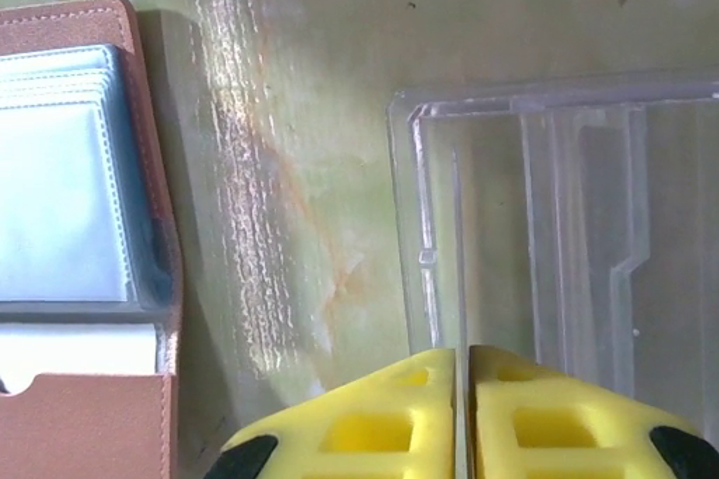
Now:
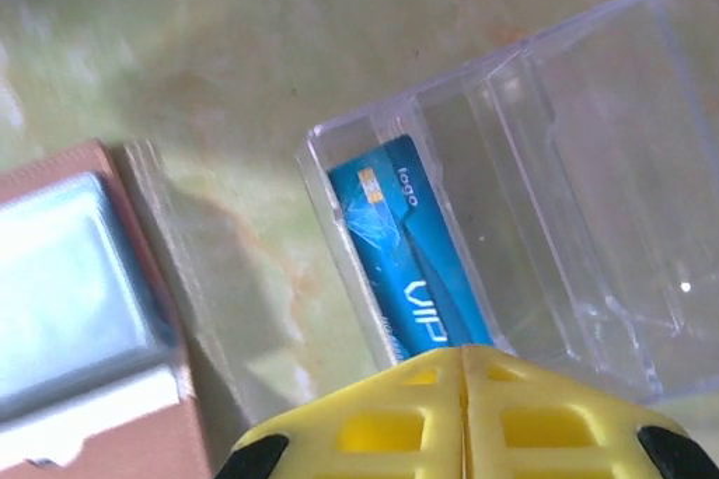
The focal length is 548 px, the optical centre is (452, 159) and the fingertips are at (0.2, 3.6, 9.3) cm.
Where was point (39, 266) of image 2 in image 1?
[20, 153]
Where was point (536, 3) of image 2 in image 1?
out of view
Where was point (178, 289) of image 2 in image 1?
[190, 232]
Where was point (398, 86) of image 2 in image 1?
[573, 49]
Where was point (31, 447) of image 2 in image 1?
out of view
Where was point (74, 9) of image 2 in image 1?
out of view
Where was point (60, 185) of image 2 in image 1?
[66, 53]
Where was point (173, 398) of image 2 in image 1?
[149, 368]
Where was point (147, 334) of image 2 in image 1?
[132, 282]
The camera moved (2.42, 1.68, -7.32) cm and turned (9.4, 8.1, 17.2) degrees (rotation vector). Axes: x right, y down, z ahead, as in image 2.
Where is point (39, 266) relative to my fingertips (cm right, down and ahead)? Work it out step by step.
In image 1: (20, 153)
Lens distortion: small
With the camera's turn undone = (20, 153) rotated by (-9.4, -8.1, -17.2) degrees = (-104, 412)
Disparity in y = 412 − 266 = 146 px
Pixels from centre = 412 − 159 = 253 px
Depth = (focal length × move down − pixels from centre × move ahead) ÷ disparity = (548 × 1.68 − 253 × (-7.32)) ÷ 146 = (920.64 − (-1851.96)) ÷ 146 = 2772.6 ÷ 146 = 19.0 cm
Right of the camera ≈ -14.5 cm
Down from the camera ≈ 3.8 cm
From the fingertips = (right, down, depth) − fingertips = (-14.5, 3.8, 19.0) − (0.2, 3.6, 9.3) = (-14.7, 0.2, 9.7) cm
Between the fingers? no
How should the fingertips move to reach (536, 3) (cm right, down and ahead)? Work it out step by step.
In image 1: out of view, so can't triangulate
Estimated depth ≈ 19.9 cm
Right of the camera = (x − centre x) × depth ÷ focal length = (536 − 452) × 19.9 ÷ 548 = 3.1 cm
Down from the camera = (y − centre y) × depth ÷ focal length = (3 − 159) × 19.9 ÷ 548 = -5.7 cm
From the fingertips = (right, down, depth) − fingertips = (3.1, -5.7, 19.9) − (0.2, 3.6, 9.3) = (2.9, -9.3, 10.6) cm
Between the fingers? no
